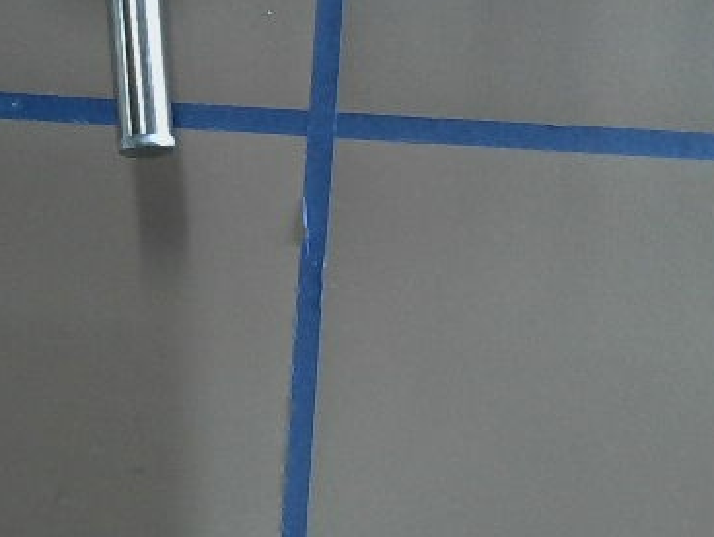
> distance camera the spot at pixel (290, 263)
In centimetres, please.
34.7 cm
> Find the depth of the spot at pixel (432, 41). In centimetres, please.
34.6 cm
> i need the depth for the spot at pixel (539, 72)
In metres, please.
0.350 m
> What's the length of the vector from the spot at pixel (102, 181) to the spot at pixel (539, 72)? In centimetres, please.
17.3 cm
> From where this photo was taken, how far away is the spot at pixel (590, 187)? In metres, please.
0.353 m
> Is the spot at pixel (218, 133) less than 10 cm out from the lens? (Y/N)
N
